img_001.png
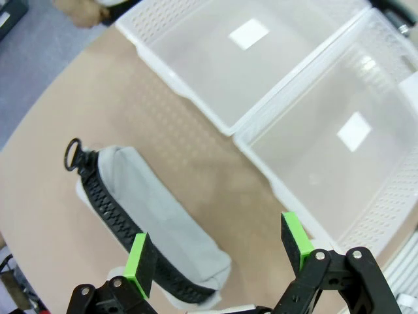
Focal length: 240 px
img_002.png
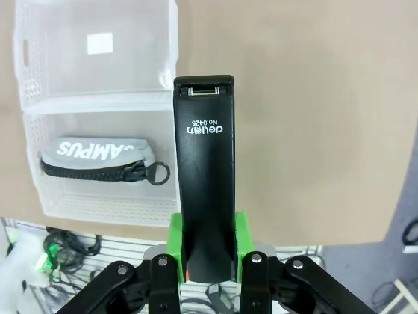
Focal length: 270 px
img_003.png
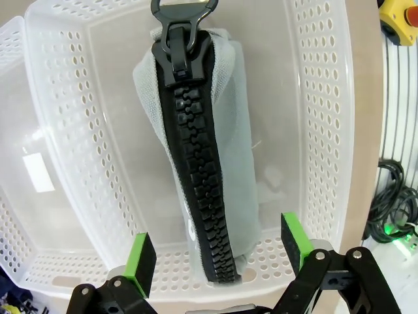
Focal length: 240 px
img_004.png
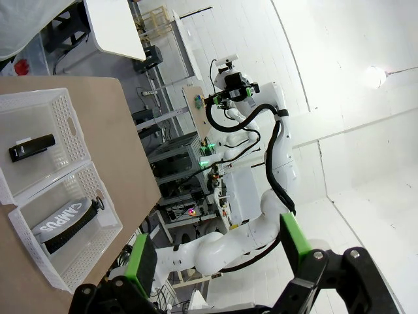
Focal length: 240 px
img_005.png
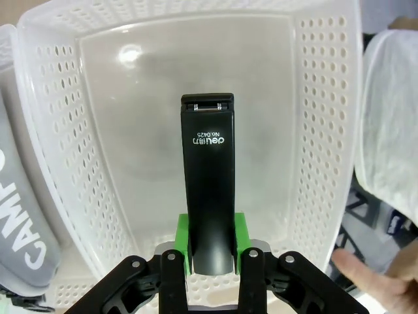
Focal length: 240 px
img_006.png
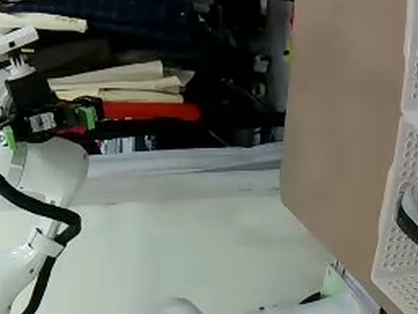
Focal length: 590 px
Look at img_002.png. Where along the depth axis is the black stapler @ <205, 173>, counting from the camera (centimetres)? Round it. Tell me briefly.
Estimated at 13 cm.
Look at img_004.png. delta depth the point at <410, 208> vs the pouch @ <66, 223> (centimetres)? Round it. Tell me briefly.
239 cm, approximately.
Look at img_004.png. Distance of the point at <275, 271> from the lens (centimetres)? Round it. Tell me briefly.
Roughly 325 cm.
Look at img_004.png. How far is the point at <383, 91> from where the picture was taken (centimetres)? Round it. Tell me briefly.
337 cm.
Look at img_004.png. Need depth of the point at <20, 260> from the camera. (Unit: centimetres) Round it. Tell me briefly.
About 34 cm.
